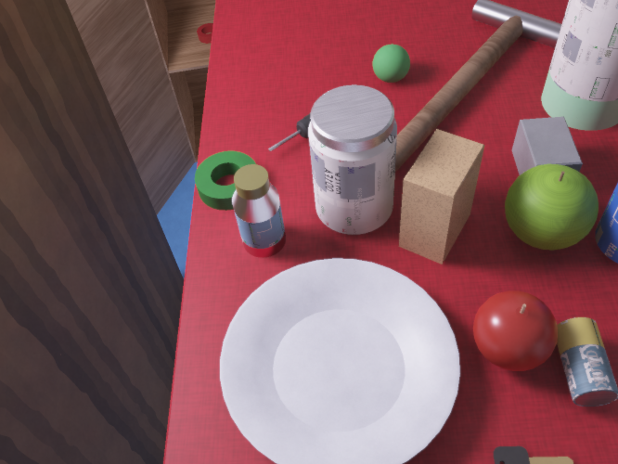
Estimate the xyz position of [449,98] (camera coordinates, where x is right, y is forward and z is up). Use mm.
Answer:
(151, 685, 143)

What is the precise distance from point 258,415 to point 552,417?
0.749ft

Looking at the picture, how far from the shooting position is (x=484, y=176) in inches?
25.43

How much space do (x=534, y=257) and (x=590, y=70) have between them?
0.194m

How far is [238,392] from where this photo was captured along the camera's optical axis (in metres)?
0.505

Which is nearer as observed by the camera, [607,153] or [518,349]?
[518,349]

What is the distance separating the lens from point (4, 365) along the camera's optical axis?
0.679m

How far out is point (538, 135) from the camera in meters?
0.612

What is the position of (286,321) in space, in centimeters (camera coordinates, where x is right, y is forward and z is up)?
(-2.0, 55.4, -7.9)

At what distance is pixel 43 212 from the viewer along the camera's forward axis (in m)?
0.792

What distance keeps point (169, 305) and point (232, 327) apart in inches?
33.81

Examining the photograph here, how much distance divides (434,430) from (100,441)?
635 millimetres

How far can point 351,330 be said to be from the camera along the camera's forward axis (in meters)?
0.547

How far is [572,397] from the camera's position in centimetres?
48.7

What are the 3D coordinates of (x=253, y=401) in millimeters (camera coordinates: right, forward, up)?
(-44, 505, -136)

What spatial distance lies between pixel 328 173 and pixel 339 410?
0.651 feet

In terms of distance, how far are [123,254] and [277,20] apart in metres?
0.494

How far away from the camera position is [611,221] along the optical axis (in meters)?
0.549

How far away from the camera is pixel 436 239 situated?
1.845ft
